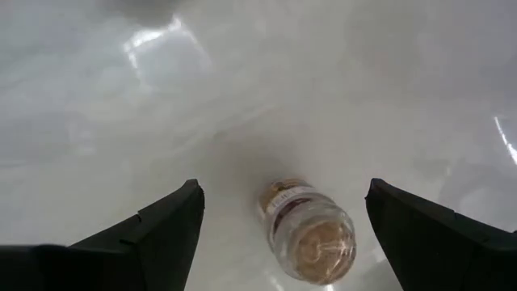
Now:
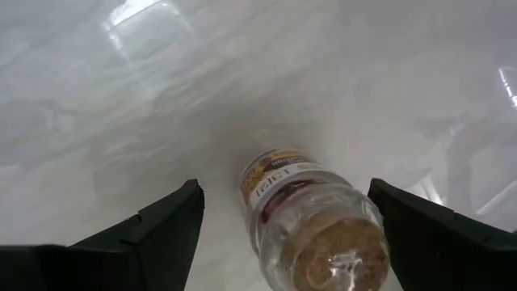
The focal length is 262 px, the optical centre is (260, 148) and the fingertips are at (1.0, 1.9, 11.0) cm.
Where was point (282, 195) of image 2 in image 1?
[289, 207]
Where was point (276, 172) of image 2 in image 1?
[287, 192]
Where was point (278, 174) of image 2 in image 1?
[288, 193]
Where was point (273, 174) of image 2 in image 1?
[284, 193]
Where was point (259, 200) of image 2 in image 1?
[275, 209]
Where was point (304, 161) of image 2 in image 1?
[305, 185]
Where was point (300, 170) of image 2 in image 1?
[303, 191]
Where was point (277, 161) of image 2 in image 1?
[287, 184]
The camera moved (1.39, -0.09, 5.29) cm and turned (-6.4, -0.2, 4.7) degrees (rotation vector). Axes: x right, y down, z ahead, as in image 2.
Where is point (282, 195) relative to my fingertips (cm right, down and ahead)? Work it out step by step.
Match in image 1: (289, 207)
Lens distortion: small
Without the rotation = (289, 207) rotated by (6.4, 0.2, -4.7) degrees = (293, 174)
Parallax in y = 174 − 195 = -21 px
Pixels from centre = 174 − 148 = 26 px
Depth = (focal length × move down − pixels from centre × move ahead) ÷ parallax = (262 × (-0.09) − 26 × 5.29) ÷ (-21) = (-23.58 − 137.54) ÷ (-21) = -161.12 ÷ (-21) = 7.7 cm
Right of the camera = (x − centre x) × depth ÷ focal length = (282 − 260) × 7.7 ÷ 262 = 0.6 cm
Down from the camera = (y − centre y) × depth ÷ focal length = (195 − 148) × 7.7 ÷ 262 = 1.4 cm
From the fingertips = (right, down, depth) − fingertips = (0.6, 1.4, 7.7) − (1.0, 1.9, 11.0) = (-0.4, -0.5, -3.3) cm
Between the fingers? maybe
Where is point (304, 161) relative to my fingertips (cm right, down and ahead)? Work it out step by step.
Match in image 1: (305, 185)
Lens distortion: small
Without the rotation = (305, 185) rotated by (6.4, 0.2, -4.7) degrees = (307, 152)
Parallax in y = 152 − 161 = -9 px, too small to triangulate
Depth ≈ 9.9 cm
Right of the camera = (x − centre x) × depth ÷ focal length = (304 − 260) × 9.9 ÷ 262 = 1.7 cm
Down from the camera = (y − centre y) × depth ÷ focal length = (161 − 148) × 9.9 ÷ 262 = 0.5 cm
From the fingertips = (right, down, depth) − fingertips = (1.7, 0.5, 9.9) − (1.0, 1.9, 11.0) = (0.7, -1.4, -1.1) cm
Between the fingers? maybe
